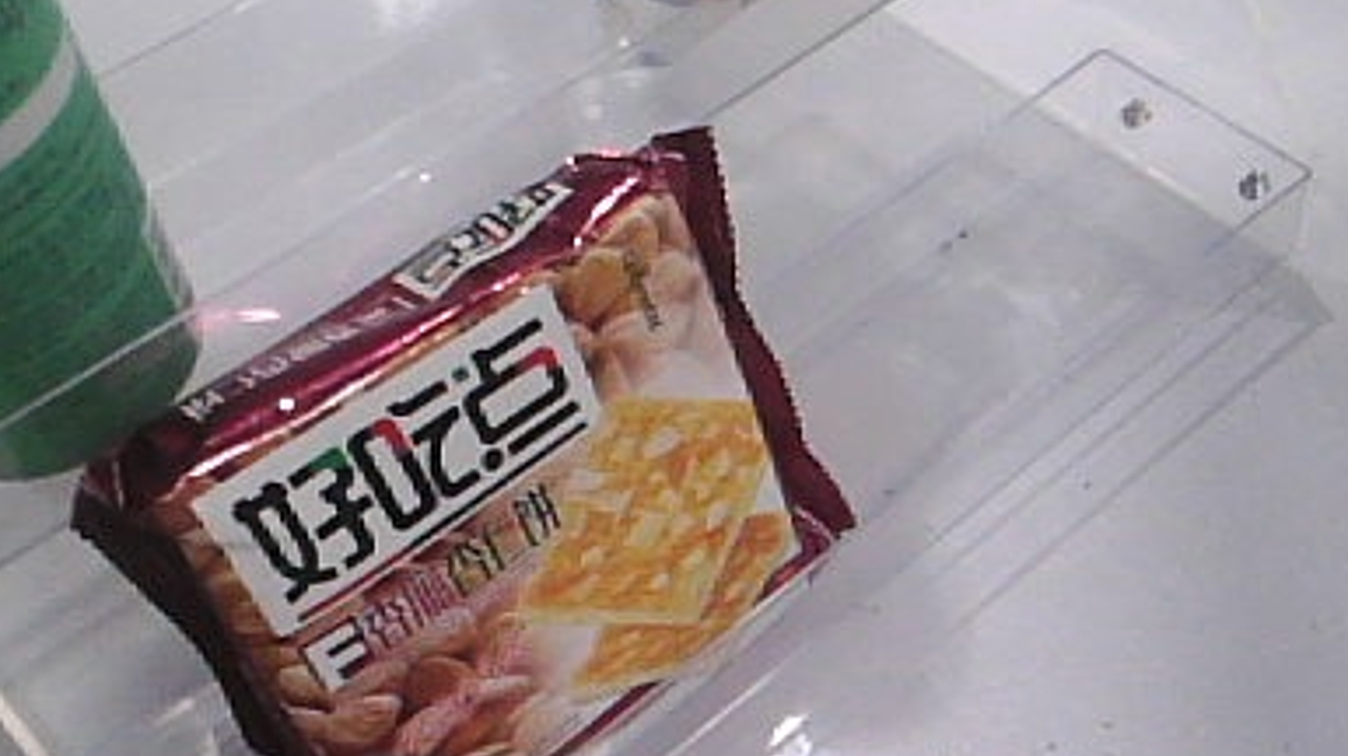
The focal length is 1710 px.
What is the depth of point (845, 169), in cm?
54.0
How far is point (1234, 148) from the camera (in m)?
0.535
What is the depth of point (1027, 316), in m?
0.499
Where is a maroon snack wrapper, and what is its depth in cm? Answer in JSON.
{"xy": [505, 495], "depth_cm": 35.1}
